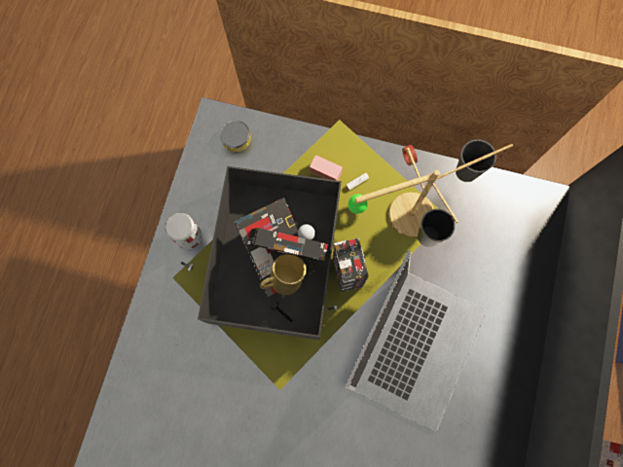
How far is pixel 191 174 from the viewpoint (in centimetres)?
153.9

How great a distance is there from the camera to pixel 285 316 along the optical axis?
142.0 cm

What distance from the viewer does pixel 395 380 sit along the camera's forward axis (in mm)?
1384

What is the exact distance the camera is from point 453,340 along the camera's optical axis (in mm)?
1408

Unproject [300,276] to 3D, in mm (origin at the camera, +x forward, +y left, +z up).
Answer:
(1393, 29, -111)

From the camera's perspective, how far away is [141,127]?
2.52 meters

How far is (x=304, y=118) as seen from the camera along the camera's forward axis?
2.12 m

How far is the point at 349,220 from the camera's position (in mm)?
1499

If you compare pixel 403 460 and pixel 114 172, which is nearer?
pixel 403 460

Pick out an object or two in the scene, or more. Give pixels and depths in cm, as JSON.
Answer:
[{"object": "laptop", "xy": [417, 348], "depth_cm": 140.3}, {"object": "cup", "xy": [435, 228], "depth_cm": 126.8}, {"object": "block", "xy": [325, 168], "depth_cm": 148.7}, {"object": "box", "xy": [287, 243], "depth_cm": 130.9}]

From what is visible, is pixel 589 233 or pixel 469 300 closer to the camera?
pixel 589 233

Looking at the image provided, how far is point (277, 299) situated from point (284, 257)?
14.8 centimetres

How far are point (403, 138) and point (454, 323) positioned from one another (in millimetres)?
877

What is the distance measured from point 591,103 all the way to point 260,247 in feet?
3.33

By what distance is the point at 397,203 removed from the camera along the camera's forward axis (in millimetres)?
1494

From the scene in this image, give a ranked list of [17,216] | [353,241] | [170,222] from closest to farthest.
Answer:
1. [353,241]
2. [170,222]
3. [17,216]

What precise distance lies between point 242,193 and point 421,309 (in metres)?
0.58

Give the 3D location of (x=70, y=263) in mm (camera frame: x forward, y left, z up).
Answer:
(2365, 1047, -129)
